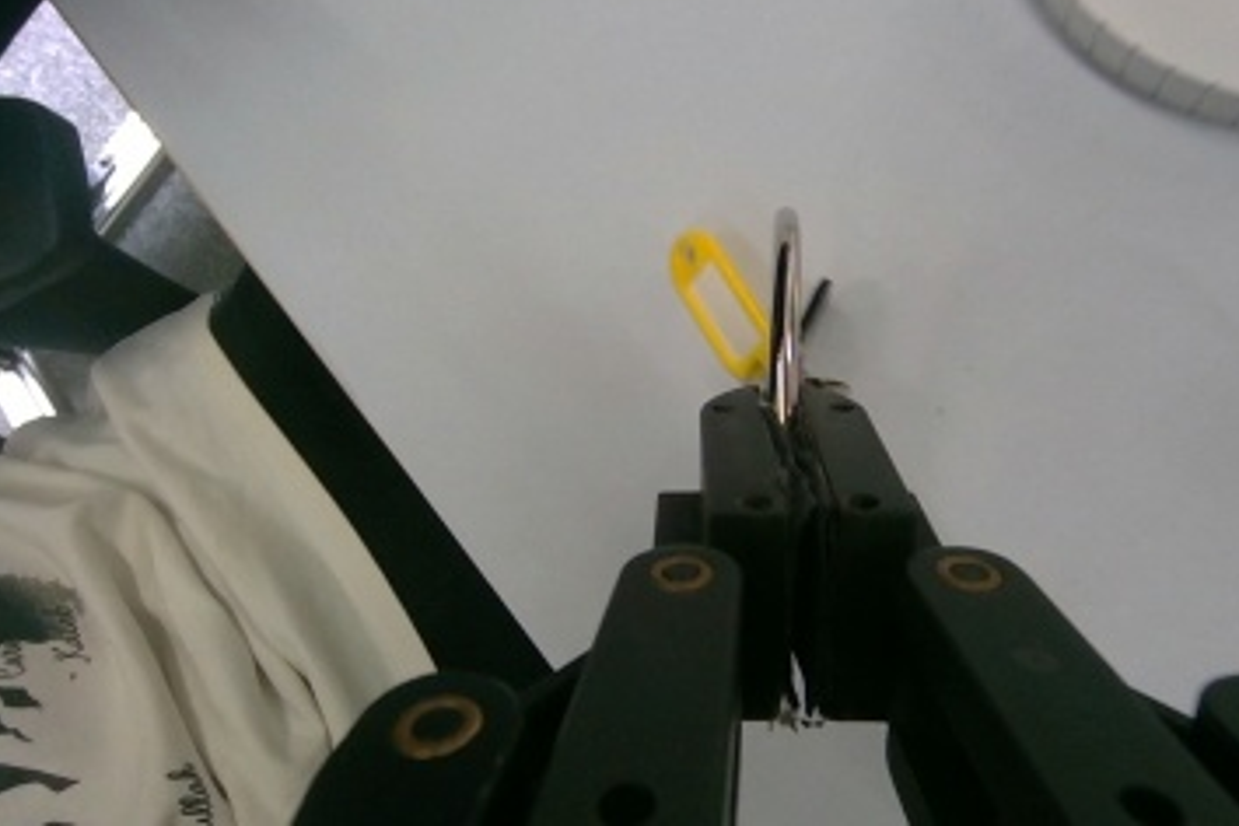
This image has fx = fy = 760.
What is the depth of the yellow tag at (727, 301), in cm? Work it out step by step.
True span: about 1.8 cm
Edge pixels: (695, 321), (746, 290)
Span in the image = sqrt((746 - 695)^2 + (321 - 290)^2) = 60 px
Distance from the camera = focal length * true span / span in the image = 760 * 1.8 / 60 = 22.8 cm
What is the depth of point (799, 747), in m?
0.22
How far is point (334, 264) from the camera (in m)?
0.27
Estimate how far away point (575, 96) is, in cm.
24.6
